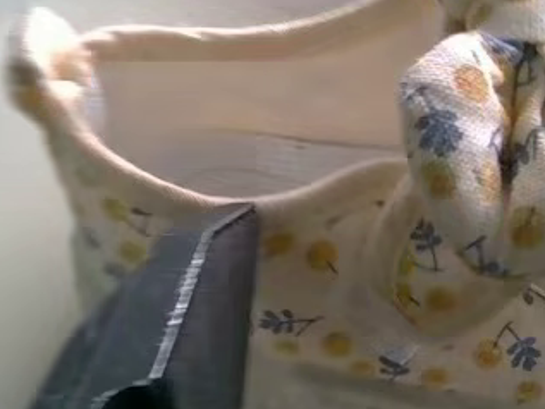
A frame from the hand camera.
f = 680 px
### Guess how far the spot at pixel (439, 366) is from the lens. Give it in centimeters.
The camera is 12.5 centimeters from the spot at pixel (439, 366).

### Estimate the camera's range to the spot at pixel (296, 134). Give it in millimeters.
Depth: 156 millimeters.

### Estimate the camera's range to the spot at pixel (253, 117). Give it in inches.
The spot at pixel (253, 117) sits about 6.1 inches away.

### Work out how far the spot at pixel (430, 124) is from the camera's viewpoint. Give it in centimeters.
It's roughly 8.2 centimeters from the lens.

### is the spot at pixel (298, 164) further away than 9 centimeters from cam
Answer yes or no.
yes

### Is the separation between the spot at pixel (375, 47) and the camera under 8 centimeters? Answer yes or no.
no

